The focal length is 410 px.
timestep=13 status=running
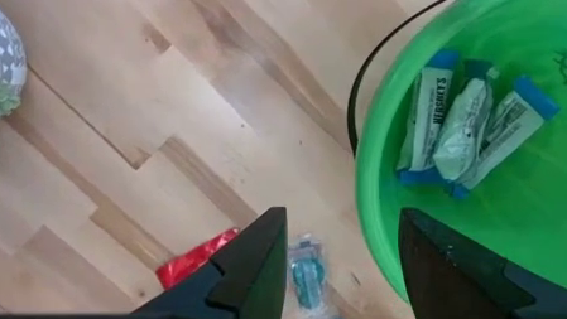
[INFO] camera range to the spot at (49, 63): 12 inches
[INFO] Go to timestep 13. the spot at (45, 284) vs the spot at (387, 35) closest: the spot at (387, 35)
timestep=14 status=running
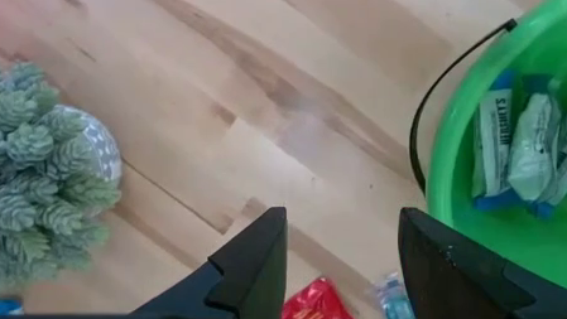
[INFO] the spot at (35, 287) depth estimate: 15 inches
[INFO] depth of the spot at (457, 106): 6 inches
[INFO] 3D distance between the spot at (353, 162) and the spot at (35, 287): 12 inches
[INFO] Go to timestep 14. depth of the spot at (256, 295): 3 inches
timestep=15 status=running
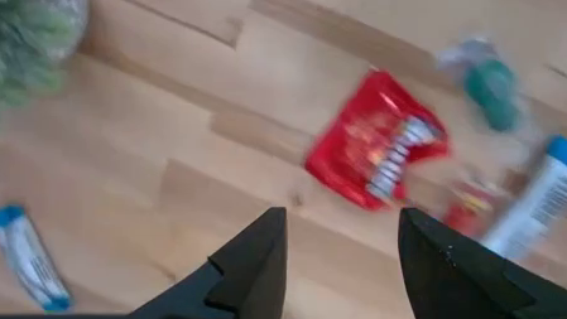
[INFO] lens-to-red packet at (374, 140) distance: 10 inches
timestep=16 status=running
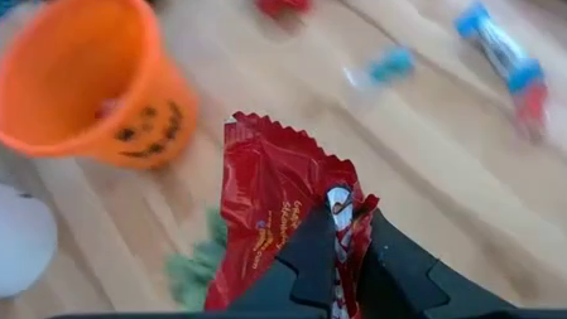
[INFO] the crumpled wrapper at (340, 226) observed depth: 4 inches
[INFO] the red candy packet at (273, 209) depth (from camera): 5 inches
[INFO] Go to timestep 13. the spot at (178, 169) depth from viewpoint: 12 inches
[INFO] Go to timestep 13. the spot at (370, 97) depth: 11 inches
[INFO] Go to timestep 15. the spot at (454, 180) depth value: 10 inches
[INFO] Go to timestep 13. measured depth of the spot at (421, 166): 11 inches
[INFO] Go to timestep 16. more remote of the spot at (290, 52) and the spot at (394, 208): the spot at (290, 52)
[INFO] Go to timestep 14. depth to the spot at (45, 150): 9 inches
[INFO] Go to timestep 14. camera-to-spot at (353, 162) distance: 12 inches
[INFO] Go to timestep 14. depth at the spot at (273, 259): 3 inches
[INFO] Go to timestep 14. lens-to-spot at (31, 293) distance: 15 inches
